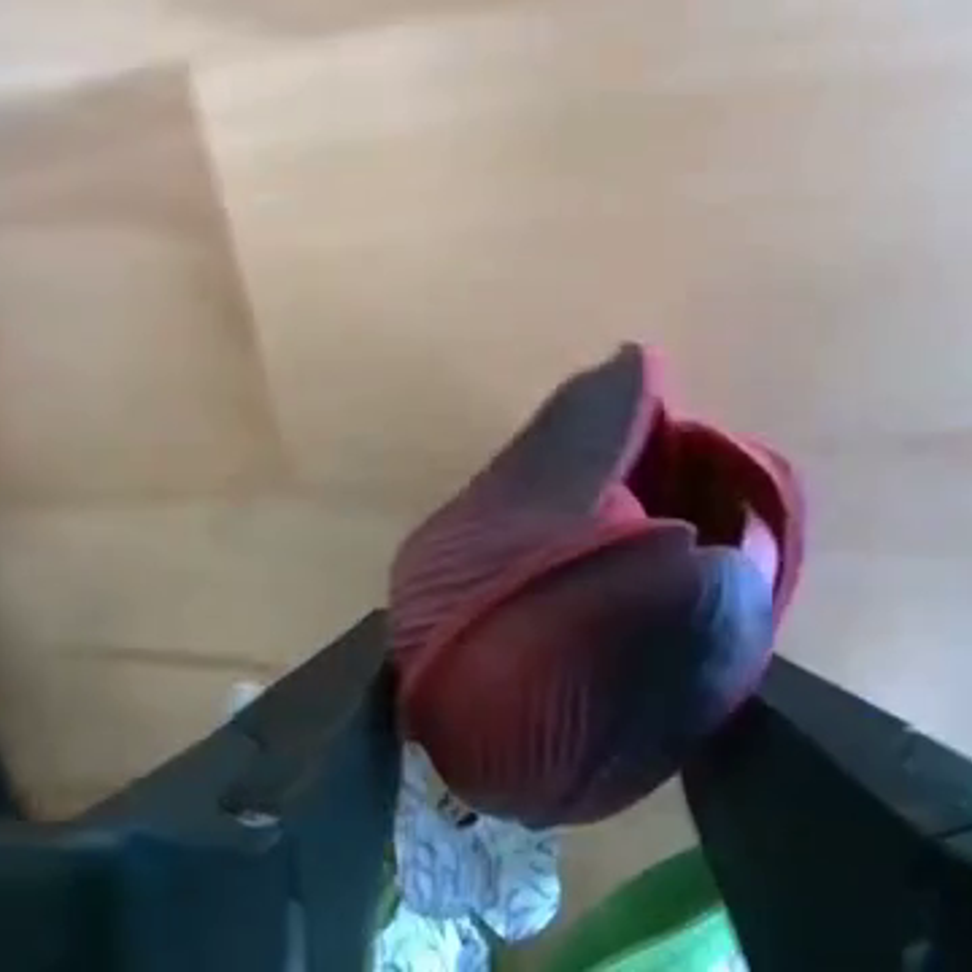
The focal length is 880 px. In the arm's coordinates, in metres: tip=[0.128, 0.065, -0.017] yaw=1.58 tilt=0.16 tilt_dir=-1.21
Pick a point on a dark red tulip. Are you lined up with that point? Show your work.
Dark red tulip: at (603, 622)
Where the gripper would land: (516, 644)
Error right in the image ≈ 0.008 m
Error up in the image ≈ 0.024 m
Image right, in the arm's axes = (cos(yaw), sin(yaw)) = (cos(1.58), sin(1.58)) = (-0.009, 1.000)
Image up, in the arm's axes = (-sin(yaw), cos(yaw)) = (-1.000, -0.009)
Move = error right · image right + error up · image up = 0.008 · (-0.009, 1.000) + 0.024 · (-1.000, -0.009) = (-0.024, 0.008) m
New position = tip + move = (0.128, 0.065) + (-0.024, 0.008) = (0.104, 0.073) m
Length of the move = √((-0.024)² + 0.008²) = 0.025 m
Lined up (within 0.02 m)? 0.025 ≥ 0.02, so no
